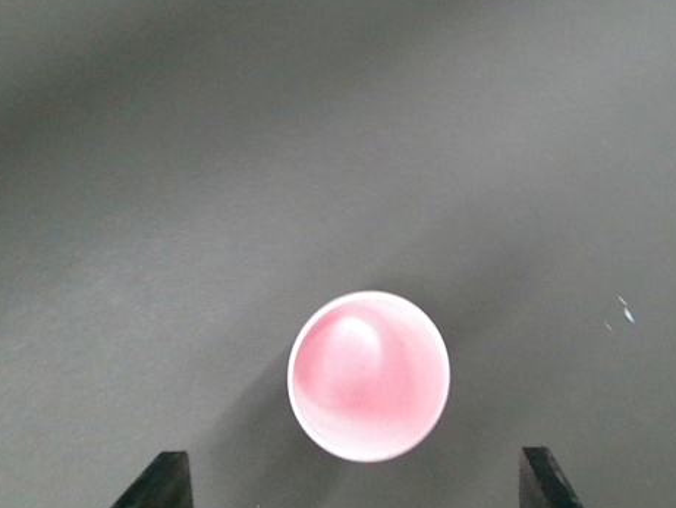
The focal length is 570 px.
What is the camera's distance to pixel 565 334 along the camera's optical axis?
36.3 cm

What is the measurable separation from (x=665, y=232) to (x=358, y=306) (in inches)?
9.69

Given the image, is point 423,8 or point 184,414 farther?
point 423,8

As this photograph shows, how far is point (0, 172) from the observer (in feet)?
1.045

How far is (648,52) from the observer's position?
0.395m

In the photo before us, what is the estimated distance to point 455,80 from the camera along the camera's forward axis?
1.204 ft

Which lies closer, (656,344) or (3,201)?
(3,201)

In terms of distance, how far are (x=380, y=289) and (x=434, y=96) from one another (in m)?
0.130

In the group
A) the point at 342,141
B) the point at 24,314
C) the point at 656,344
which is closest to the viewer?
the point at 24,314

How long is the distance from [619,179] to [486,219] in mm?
107

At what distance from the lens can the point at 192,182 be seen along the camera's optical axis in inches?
13.15

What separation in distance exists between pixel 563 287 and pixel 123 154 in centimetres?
28.2

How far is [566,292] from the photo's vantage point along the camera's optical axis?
1.200 feet

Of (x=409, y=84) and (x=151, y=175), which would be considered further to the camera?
(x=409, y=84)

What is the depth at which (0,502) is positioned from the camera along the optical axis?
30.2 cm

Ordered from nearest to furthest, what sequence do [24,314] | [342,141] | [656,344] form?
[24,314] < [342,141] < [656,344]

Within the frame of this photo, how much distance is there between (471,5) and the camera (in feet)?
1.227

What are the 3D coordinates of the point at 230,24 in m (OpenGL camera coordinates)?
(-0.062, 0.135, -0.347)

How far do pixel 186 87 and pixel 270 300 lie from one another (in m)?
0.131

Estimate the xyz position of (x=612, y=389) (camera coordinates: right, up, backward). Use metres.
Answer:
(0.185, -0.092, -0.365)

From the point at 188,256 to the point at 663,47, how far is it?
0.363m

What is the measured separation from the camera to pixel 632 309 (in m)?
0.373

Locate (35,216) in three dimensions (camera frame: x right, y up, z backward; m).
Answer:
(-0.160, 0.020, -0.319)
